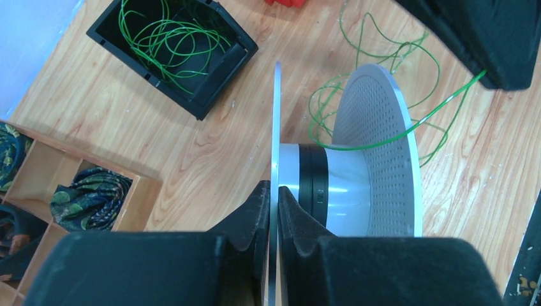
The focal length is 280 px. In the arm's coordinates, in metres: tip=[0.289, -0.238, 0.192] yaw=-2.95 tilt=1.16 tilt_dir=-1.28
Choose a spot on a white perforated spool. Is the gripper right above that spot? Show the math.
White perforated spool: pixel (372, 115)
Going straight down, the gripper lands at: (311, 214)
Error right in the image ≈ 0.058 m
Error up in the image ≈ 0.050 m
Image right, in the arm's axes = (cos(yaw), sin(yaw)) = (cos(-2.95), sin(-2.95)) = (-0.982, -0.190)
Image up, in the arm's axes = (-sin(yaw), cos(yaw)) = (0.190, -0.982)
Move = error right × image right + error up × image up = 0.058 × (-0.982, -0.190) + 0.050 × (0.190, -0.982) = (-0.047, -0.060) m
New position = tip + move = (0.289, -0.238) + (-0.047, -0.060) = (0.242, -0.298) m
Length of the move = √((-0.047)² + (-0.060)²) = 0.076 m
Lined up (within 0.02 m)? 0.076 ≥ 0.02, so no
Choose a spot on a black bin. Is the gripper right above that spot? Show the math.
Black bin: pixel (192, 78)
Going straight down, the gripper lands at: (311, 214)
Error right in the image ≈ -0.159 m
Error up in the image ≈ 0.185 m
Image right, in the arm's axes = (cos(yaw), sin(yaw)) = (cos(-2.95), sin(-2.95)) = (-0.982, -0.190)
Image up, in the arm's axes = (-sin(yaw), cos(yaw)) = (0.190, -0.982)
Move = error right × image right + error up × image up = -0.159 × (-0.982, -0.190) + 0.185 × (0.190, -0.982) = (0.191, -0.151) m
New position = tip + move = (0.289, -0.238) + (0.191, -0.151) = (0.480, -0.389) m
Length of the move = √(0.191² + (-0.151)²) = 0.243 m
Lined up (within 0.02 m)? 0.243 ≥ 0.02, so no
